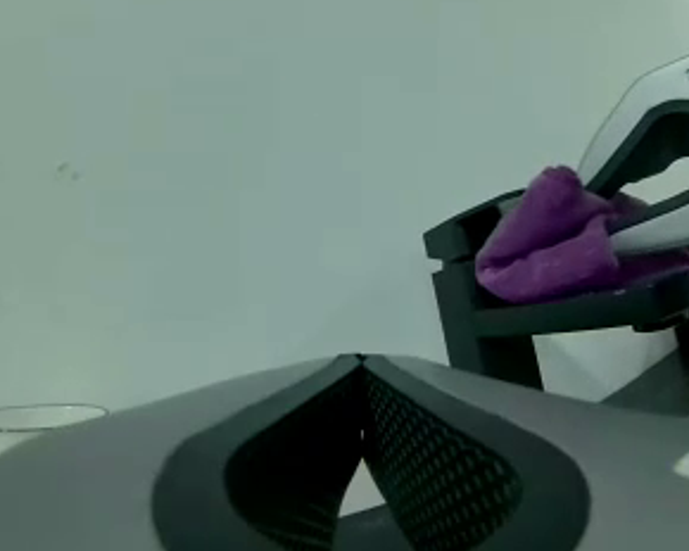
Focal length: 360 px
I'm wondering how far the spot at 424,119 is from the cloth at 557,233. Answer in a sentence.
It comes to 192 mm.
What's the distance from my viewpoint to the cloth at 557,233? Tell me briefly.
161 mm.
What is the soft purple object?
A piece of cloth
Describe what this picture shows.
Seen from just behind a gripper, a purple cloth sits on a dark frame at the right, with another gripper's fingers at the cloth, against a plain pale background.
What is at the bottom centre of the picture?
A robot gripper's fingers
